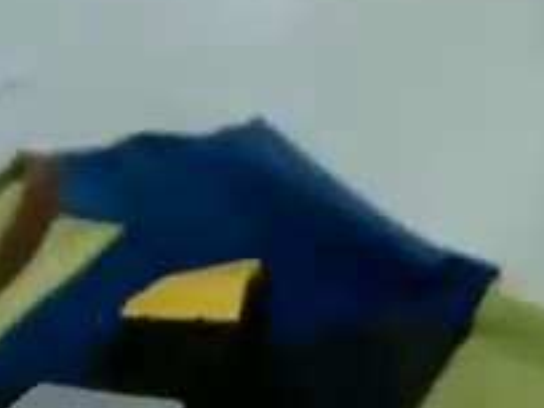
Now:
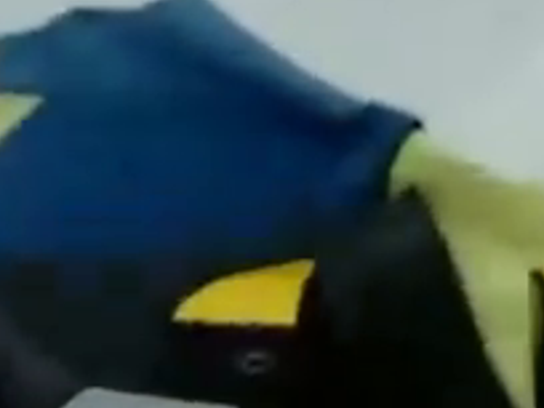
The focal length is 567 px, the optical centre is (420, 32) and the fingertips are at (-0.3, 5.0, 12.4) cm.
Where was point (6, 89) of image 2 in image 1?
[81, 213]
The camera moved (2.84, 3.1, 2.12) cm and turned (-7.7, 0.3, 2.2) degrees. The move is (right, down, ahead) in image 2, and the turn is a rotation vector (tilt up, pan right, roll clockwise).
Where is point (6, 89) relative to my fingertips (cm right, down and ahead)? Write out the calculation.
In image 1: (81, 213)
Lens distortion: too large to triangulate
Depth: about 19.1 cm
Right of the camera: about -17.4 cm
Down from the camera: about 2.4 cm
Offset = (right, down, depth) - fingertips = (-17.4, 2.4, 19.1) - (-0.3, 5.0, 12.4) = (-17.1, -2.6, 6.7) cm
Between the fingers? no
